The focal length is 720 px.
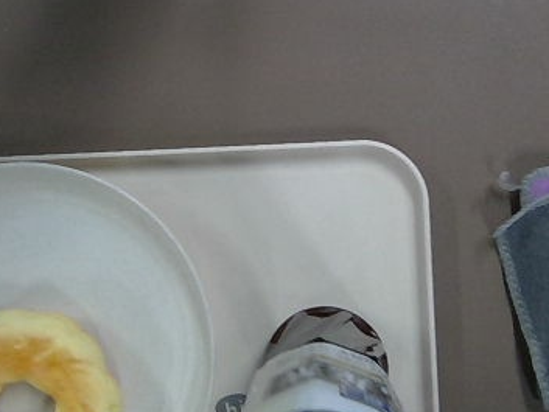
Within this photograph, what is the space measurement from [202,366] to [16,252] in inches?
4.68

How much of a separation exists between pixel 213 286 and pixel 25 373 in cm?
10.3

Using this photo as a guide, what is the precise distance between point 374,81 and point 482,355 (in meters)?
0.158

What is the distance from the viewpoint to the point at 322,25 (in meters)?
0.389

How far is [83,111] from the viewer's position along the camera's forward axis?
1.299 feet

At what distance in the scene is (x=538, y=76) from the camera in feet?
1.254

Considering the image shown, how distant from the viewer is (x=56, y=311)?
15.46 inches

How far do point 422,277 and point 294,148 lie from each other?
96 millimetres

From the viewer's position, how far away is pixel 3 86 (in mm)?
399

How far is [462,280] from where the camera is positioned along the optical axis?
1.260 feet

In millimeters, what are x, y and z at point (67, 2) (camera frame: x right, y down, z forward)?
(-115, -113, 397)

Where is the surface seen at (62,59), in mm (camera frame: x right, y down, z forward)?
(-117, -81, 397)

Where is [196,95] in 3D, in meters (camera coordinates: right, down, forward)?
(-0.043, -0.061, 0.392)

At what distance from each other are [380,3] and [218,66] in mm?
95

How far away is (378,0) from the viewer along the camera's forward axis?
0.387 m

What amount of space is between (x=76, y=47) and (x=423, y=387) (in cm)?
26.3

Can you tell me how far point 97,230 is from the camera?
38.9 cm

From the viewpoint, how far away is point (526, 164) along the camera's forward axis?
38.2cm
